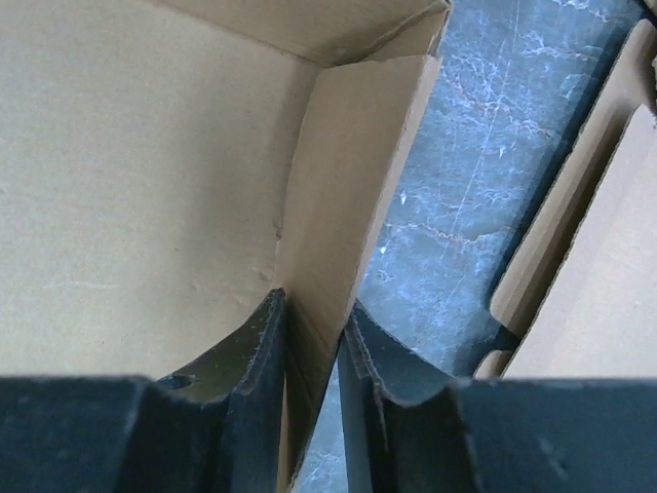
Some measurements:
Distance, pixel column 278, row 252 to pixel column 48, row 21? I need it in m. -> around 0.102 m
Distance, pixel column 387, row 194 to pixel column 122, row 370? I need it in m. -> around 0.119 m
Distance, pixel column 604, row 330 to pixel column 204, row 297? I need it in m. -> around 0.245 m
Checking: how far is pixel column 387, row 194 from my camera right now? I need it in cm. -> around 10.9 cm
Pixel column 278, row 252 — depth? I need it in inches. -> around 6.7 in
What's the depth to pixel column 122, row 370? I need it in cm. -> around 16.0 cm
